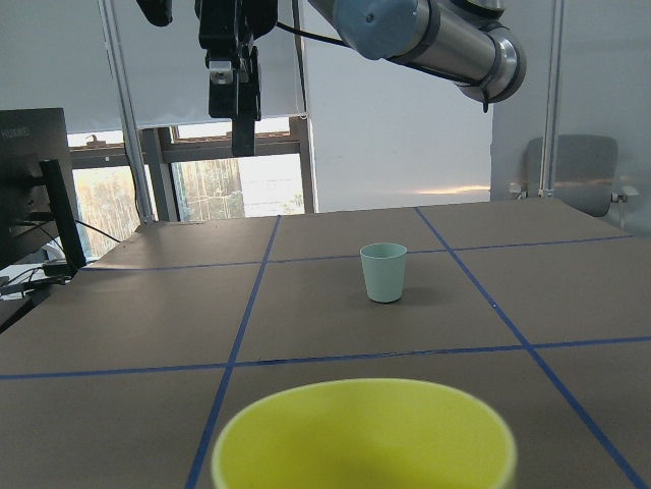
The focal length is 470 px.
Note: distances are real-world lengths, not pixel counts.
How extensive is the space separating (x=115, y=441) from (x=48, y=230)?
0.814m

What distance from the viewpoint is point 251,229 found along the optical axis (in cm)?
126.8

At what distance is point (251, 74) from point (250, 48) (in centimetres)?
3.7

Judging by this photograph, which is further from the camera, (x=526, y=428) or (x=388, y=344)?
(x=388, y=344)

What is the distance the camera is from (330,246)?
1.097 m

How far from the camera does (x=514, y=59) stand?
0.609 meters

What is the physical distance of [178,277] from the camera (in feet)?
3.157

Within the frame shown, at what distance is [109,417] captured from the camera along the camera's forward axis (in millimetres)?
547

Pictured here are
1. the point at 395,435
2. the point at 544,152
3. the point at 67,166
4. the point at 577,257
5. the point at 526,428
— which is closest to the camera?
the point at 395,435

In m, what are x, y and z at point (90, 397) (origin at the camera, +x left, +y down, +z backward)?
(0.293, 0.188, -0.586)

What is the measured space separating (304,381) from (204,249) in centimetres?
61.7

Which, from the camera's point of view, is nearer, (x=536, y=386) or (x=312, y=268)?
(x=536, y=386)

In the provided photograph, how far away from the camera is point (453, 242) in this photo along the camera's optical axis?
106.9 cm

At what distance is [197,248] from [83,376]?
1.755ft

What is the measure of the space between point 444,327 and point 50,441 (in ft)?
1.707

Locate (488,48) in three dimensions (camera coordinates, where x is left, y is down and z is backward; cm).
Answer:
(-20.2, -24.5, -58.3)

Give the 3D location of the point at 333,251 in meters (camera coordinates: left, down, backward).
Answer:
(-0.017, 0.010, -1.064)

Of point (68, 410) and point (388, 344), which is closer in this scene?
point (68, 410)

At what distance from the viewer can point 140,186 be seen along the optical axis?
1343 millimetres

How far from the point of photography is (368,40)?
0.477m

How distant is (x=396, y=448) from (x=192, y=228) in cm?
120.3

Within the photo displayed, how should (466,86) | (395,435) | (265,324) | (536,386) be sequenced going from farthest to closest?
(265,324) > (466,86) > (536,386) > (395,435)

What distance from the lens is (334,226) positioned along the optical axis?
1254 millimetres
